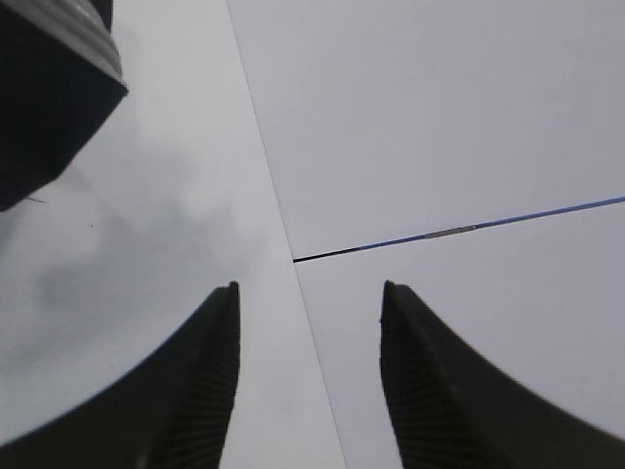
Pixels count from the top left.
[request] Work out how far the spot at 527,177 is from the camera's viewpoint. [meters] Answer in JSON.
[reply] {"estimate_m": 0.380}
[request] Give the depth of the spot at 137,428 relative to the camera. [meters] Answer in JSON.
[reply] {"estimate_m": 0.064}
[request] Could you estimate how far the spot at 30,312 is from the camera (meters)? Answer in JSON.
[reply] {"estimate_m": 0.280}
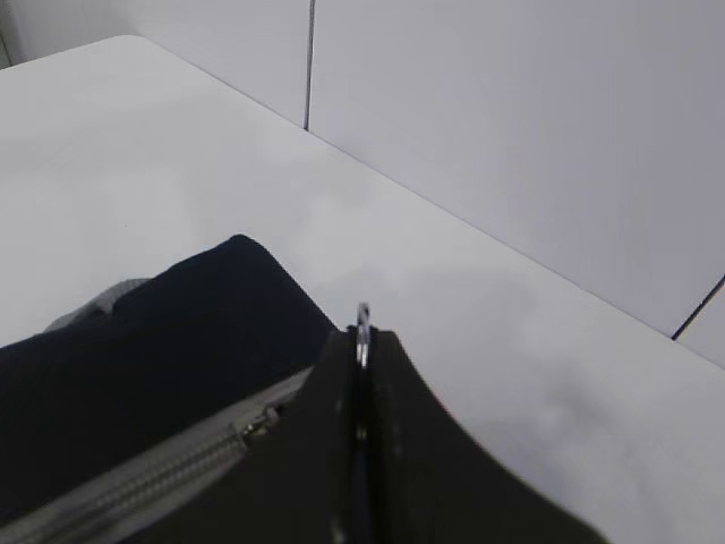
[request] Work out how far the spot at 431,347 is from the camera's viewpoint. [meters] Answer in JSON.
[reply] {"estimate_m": 0.424}
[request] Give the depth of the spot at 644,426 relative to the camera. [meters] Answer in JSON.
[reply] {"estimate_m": 0.390}
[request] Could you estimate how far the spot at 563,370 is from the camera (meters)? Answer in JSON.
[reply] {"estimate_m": 0.419}
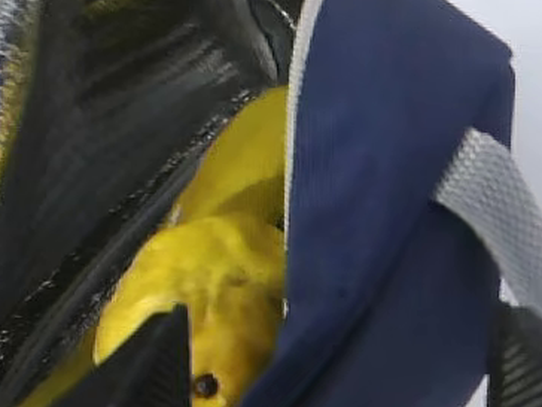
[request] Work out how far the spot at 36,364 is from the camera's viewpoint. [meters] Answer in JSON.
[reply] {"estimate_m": 0.368}
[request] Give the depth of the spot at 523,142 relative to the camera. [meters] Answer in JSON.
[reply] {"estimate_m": 0.339}
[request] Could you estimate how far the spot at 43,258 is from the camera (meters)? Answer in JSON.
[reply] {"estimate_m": 0.343}
